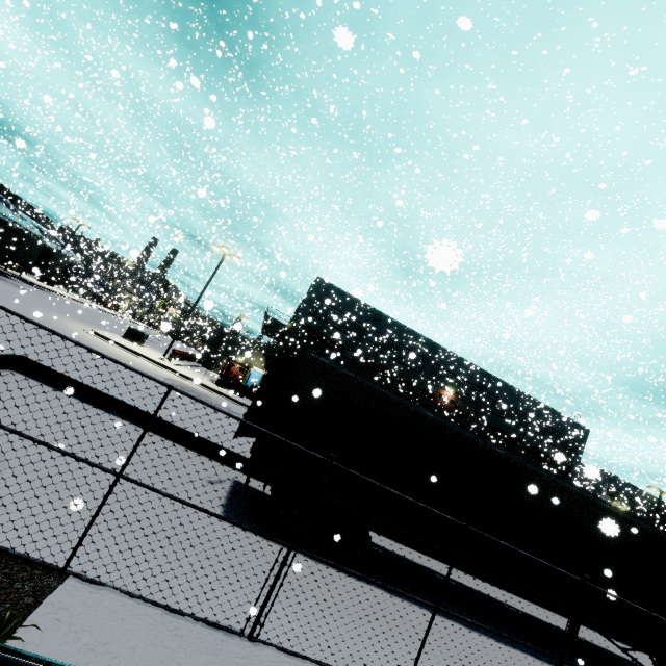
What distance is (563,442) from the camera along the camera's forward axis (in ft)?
142

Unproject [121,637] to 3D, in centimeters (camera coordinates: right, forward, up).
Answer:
(-182, 287, -262)

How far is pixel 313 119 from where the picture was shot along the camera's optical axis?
7.98 metres

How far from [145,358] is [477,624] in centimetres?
2393

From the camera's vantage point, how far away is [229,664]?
3.15m

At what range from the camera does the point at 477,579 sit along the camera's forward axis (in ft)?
38.1

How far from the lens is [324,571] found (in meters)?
6.82

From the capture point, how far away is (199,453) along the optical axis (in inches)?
403

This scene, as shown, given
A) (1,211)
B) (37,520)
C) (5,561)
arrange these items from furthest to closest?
(1,211)
(37,520)
(5,561)

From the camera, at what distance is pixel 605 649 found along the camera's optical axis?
35.8 ft

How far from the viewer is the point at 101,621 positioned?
9.59 feet

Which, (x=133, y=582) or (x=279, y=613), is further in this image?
(x=279, y=613)

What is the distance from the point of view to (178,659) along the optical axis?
9.62ft

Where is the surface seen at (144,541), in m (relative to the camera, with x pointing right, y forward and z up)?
(-2.72, 4.79, -3.00)

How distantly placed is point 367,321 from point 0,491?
35.9m

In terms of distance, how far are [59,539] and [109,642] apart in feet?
5.32

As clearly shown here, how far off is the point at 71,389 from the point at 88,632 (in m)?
4.12

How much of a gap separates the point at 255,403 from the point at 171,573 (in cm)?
489

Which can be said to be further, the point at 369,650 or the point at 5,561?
the point at 369,650

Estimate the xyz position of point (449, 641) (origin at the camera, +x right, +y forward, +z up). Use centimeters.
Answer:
(229, 657, -608)

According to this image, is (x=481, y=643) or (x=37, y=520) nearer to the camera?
(x=37, y=520)

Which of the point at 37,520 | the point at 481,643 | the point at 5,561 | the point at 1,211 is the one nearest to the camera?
the point at 5,561

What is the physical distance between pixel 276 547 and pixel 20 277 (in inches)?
1799
